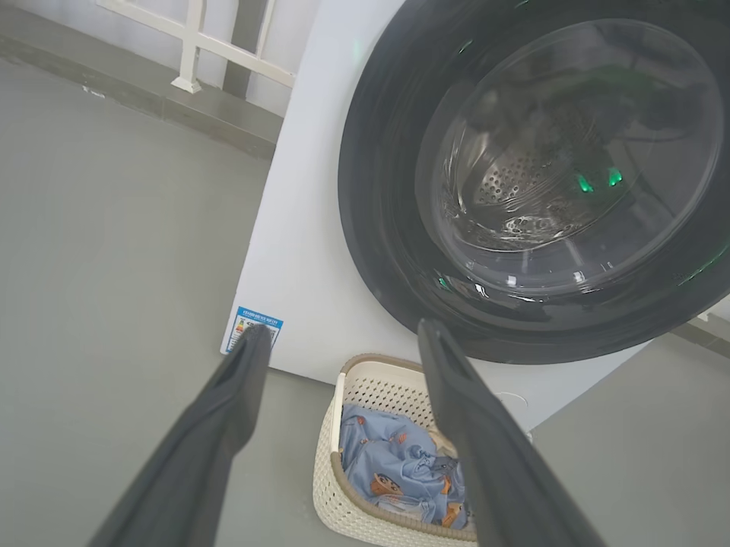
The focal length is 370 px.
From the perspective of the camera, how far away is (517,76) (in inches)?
13.85

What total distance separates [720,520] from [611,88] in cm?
102.7

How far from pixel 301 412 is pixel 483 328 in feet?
0.992

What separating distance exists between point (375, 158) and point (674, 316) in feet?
1.350

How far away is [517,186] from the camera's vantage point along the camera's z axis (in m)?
0.456

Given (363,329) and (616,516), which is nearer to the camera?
(363,329)

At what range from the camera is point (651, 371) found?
3.906ft

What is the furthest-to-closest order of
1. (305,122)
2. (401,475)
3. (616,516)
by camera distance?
(616,516), (401,475), (305,122)

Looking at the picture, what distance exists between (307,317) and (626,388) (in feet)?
3.293

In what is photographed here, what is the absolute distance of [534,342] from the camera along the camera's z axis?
49.7 cm

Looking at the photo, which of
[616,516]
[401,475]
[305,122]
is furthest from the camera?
[616,516]

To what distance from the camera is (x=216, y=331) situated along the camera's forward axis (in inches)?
24.12

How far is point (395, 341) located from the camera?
554 millimetres

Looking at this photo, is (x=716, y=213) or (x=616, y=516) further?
(x=616, y=516)

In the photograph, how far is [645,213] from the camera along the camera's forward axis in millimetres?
447

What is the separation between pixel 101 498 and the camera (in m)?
0.400

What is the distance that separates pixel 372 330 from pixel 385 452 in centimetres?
16.1

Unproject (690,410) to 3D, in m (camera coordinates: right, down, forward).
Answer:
(0.958, 0.405, 1.117)

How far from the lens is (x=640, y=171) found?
1.390ft

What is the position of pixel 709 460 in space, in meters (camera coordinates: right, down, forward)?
(0.897, 0.487, 0.979)

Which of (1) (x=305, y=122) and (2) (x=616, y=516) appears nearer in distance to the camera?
(1) (x=305, y=122)

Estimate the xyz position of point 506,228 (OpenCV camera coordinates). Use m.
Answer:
(0.181, -0.058, 0.490)

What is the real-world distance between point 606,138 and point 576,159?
34 millimetres
